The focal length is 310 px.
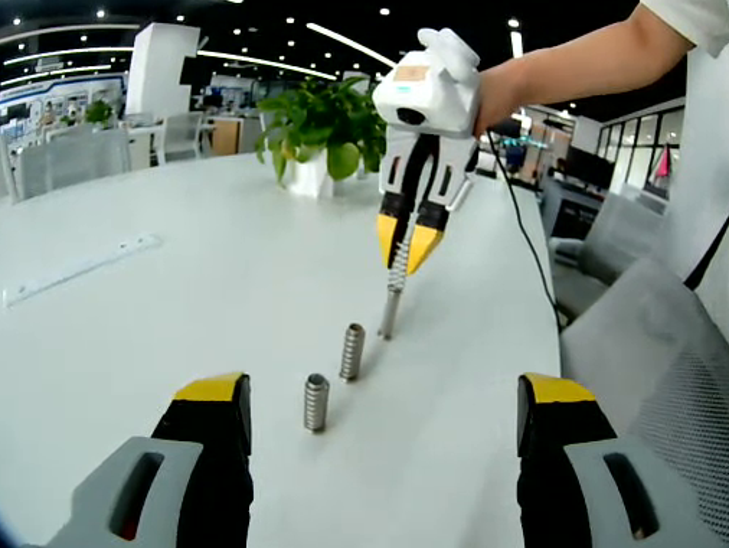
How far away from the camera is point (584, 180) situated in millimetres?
2517

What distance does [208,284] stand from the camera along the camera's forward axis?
0.342 meters

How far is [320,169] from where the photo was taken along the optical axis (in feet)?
2.209

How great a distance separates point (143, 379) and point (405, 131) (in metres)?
0.320

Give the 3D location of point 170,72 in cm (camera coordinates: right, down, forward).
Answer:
(-365.3, -358.0, 385.3)

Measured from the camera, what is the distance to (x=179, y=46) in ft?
12.125

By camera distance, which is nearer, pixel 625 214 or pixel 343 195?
pixel 343 195

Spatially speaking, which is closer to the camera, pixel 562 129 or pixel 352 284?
pixel 352 284

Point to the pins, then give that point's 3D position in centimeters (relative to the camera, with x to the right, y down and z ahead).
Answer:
[317, 403], at (-3.1, 8.5, 18.7)

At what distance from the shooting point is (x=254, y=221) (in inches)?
21.01

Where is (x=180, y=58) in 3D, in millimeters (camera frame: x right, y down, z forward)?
(-3526, -3906, 3856)

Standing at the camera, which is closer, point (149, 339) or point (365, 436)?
point (365, 436)

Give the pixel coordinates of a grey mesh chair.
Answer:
[653, 359]

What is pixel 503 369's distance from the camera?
0.945 feet

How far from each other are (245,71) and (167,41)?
2.003 m

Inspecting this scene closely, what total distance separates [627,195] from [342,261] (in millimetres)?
1941

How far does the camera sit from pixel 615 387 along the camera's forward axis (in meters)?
0.213

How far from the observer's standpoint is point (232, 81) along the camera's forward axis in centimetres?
509.3

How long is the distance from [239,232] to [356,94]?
0.398 metres
